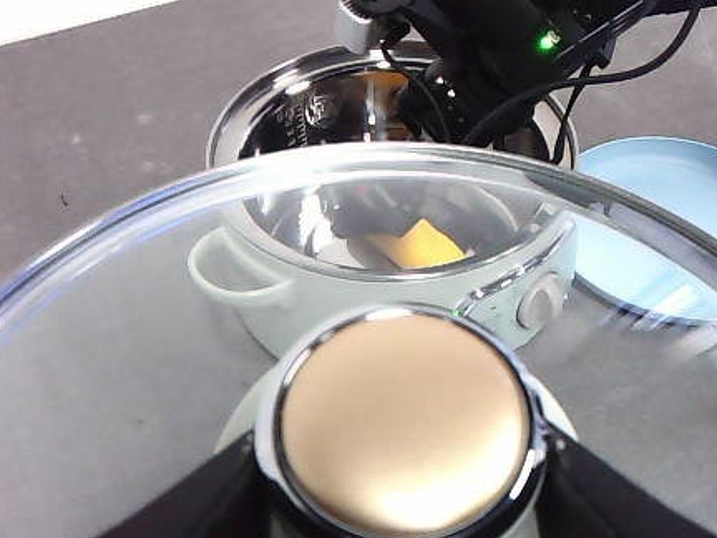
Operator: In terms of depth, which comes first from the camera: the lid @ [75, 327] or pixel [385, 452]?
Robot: pixel [385, 452]
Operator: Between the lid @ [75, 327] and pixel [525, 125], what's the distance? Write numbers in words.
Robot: thirty centimetres
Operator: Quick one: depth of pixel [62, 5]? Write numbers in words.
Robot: eighty-five centimetres
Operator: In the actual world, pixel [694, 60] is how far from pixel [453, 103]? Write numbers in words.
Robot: forty-three centimetres
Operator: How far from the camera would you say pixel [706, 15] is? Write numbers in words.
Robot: eighty-one centimetres
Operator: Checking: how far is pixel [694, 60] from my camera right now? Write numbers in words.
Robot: seventy-five centimetres
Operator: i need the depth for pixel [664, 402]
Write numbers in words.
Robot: fifty centimetres
